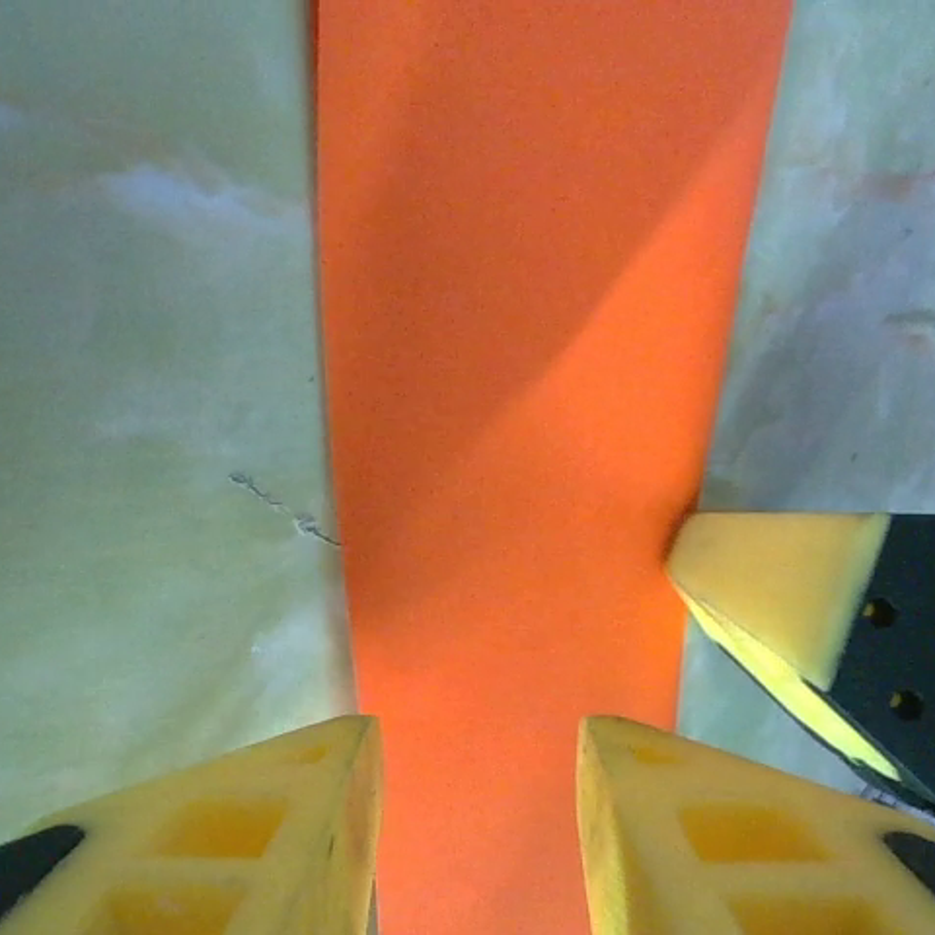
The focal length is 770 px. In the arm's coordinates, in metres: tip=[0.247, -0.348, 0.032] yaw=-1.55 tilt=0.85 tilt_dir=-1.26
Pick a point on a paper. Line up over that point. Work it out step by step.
Paper: pixel (528, 390)
Where the gripper would land: (369, 645)
Offset right in the picture ~ 0.032 m
Offset up in the picture ~ 0.033 m
Picture right, in the arm's axes = (cos(yaw), sin(yaw)) = (cos(-1.55), sin(-1.55)) = (0.021, -1.000)
Picture up, in the arm's axes = (-sin(yaw), cos(yaw)) = (1.000, 0.021)
Move = offset right * picture right + offset up * picture up = 0.032 * (0.021, -1.000) + 0.033 * (1.000, 0.021) = (0.034, -0.031) m
Target = tip + move = (0.247, -0.348) + (0.034, -0.031) = (0.281, -0.379) m
Length of the move = sqrt(0.034**2 + (-0.031)**2) = 0.046 m
Already lined up (within 0.02 m)? 0.046 >= 0.02, so no
